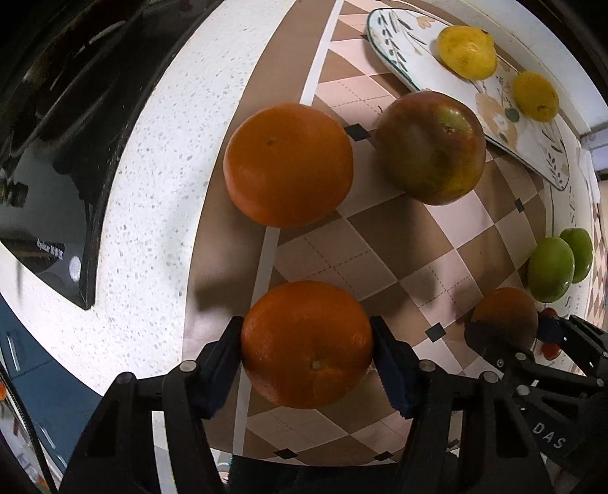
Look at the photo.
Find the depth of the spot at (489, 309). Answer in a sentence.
Along the camera's viewing axis, the spot at (489, 309) is 0.112m out.
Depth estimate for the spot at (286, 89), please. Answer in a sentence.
In this image, the depth of the spot at (286, 89) is roughly 0.129m.
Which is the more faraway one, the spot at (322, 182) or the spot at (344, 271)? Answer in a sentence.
Of the spot at (322, 182) and the spot at (344, 271), the one farther from the camera is the spot at (344, 271).
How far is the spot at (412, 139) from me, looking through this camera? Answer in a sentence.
In this image, the depth of the spot at (412, 139) is roughly 0.087m.
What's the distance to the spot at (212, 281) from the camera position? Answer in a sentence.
From the viewpoint of this photo, the spot at (212, 281) is 0.127m away.
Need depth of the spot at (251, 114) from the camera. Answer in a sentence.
The scene depth at the spot at (251, 114) is 0.128m.
